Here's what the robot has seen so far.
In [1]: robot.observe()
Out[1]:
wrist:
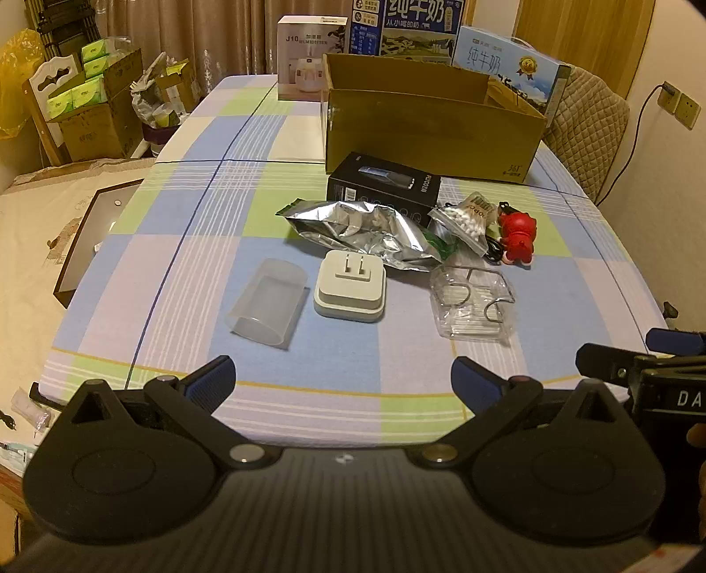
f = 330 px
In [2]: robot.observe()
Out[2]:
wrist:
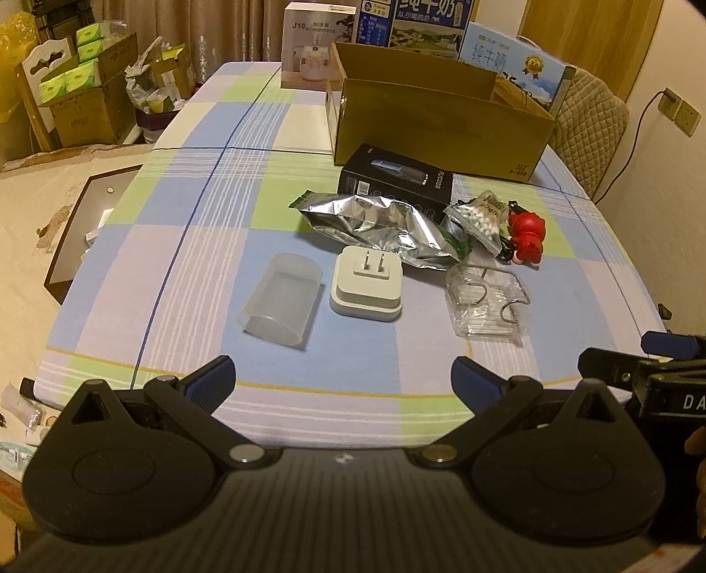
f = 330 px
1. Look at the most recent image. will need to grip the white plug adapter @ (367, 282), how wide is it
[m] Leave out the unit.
0.061
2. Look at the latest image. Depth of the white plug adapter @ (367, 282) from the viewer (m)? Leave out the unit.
0.281
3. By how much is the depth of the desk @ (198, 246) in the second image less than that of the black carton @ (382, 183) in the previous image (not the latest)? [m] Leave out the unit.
0.051
